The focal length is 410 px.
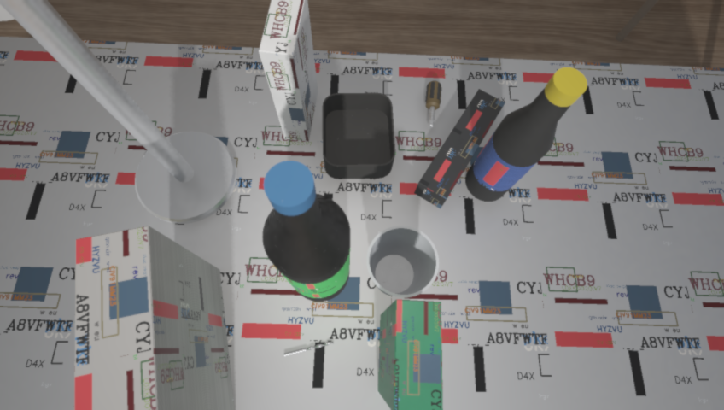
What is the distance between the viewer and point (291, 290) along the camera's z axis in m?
0.520

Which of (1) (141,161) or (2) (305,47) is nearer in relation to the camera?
(2) (305,47)

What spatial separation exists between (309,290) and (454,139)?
286mm

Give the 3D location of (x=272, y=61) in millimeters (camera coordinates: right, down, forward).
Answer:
(-93, -150, 428)

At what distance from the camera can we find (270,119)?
60.0 centimetres

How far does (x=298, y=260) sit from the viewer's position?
0.323m

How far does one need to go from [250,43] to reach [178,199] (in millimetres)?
1056

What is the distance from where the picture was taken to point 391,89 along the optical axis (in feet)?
2.047

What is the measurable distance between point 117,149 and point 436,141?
1.489ft

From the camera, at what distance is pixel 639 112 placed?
62.6 centimetres

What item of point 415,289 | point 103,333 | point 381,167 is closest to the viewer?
point 103,333

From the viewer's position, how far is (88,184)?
1.828 feet

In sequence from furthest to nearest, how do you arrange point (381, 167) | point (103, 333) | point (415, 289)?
point (381, 167), point (415, 289), point (103, 333)

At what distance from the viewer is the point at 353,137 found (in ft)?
1.939

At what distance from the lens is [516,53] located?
4.757ft

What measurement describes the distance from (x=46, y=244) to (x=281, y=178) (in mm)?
462

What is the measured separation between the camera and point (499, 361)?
500 mm

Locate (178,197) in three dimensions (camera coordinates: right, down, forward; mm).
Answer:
(-242, -10, 541)

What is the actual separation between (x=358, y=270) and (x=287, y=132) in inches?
8.44

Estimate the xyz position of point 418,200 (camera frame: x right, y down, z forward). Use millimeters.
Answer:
(79, -6, 566)

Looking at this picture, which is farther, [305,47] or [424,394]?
[305,47]

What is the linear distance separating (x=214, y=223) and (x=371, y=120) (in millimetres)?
264
